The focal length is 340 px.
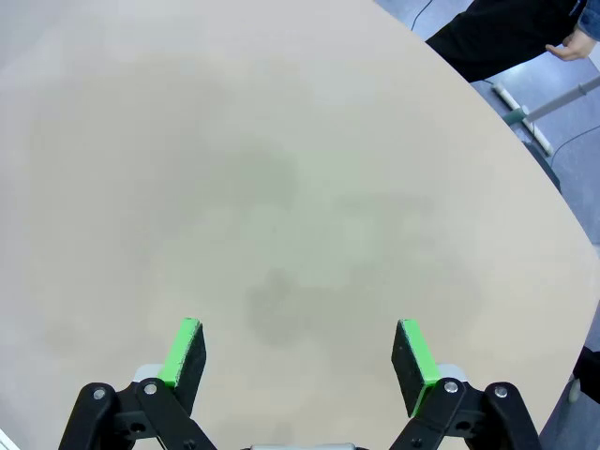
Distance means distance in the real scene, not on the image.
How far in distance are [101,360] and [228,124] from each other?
218mm

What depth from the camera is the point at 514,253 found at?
1.025 feet

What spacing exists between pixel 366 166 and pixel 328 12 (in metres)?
0.18

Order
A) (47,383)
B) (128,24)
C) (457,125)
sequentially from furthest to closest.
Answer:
(457,125)
(128,24)
(47,383)

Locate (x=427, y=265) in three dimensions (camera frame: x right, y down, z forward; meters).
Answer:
(0.113, 0.029, 0.287)

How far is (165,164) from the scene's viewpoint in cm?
25.1

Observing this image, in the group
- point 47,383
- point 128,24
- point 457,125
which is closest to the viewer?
point 47,383

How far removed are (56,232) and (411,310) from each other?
30.7cm

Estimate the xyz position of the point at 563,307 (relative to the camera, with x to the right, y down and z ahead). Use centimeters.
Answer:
(32.8, 9.3, 32.4)

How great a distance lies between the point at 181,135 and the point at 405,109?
0.21 metres

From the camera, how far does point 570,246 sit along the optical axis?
1.113 ft

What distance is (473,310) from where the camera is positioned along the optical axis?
0.958ft

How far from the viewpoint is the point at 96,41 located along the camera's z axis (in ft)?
0.82

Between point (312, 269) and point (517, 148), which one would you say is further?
point (517, 148)

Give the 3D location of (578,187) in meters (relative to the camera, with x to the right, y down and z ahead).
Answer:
(1.674, -0.276, 1.532)

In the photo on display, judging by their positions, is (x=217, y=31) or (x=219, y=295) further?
(x=217, y=31)

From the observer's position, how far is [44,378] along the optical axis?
0.673 ft

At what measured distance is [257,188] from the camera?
0.26 m

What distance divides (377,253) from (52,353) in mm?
288

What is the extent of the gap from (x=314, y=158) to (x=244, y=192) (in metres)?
0.07

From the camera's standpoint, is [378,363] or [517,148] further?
[517,148]

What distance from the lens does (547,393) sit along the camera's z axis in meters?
0.30

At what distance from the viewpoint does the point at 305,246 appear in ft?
0.87
